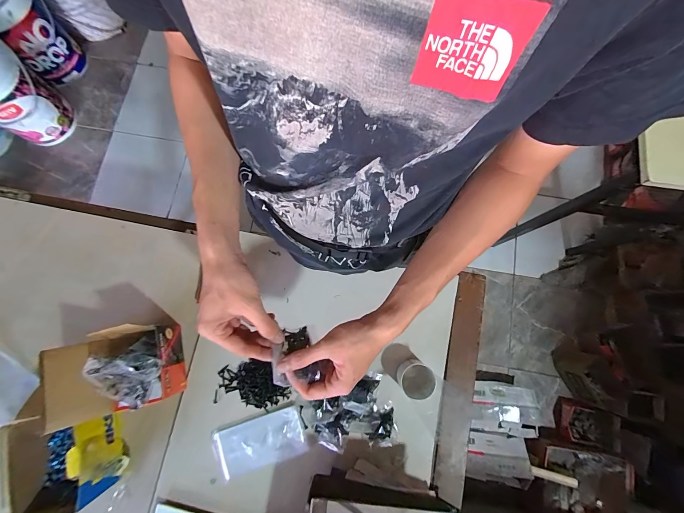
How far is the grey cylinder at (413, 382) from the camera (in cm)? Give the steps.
Edge pixels: (415, 358), (415, 400)
Real size ≈ 7.5 cm
Size in the image = 400 − 358 = 42 px
Focal length ≈ 300 px
Depth = focal length × real size ÷ size in the image = 300 × 7.5 ÷ 42 = 53.6 cm
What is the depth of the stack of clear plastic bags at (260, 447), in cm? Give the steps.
Edge pixels: (216, 457), (304, 426)
Real size ≈ 16.7 cm
Size in the image = √((304 − 216)² + (457 − 426)²) = 93 px
Depth = focal length × real size ÷ size in the image = 300 × 16.7 ÷ 93 = 53.9 cm
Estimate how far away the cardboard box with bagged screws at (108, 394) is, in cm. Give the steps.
Edge pixels: (42, 389), (183, 349)
Real size ≈ 24.2 cm
Size in the image = √((183 − 42)² + (389 − 349)²) = 147 px
Depth = focal length × real size ÷ size in the image = 300 × 24.2 ÷ 147 = 49.4 cm
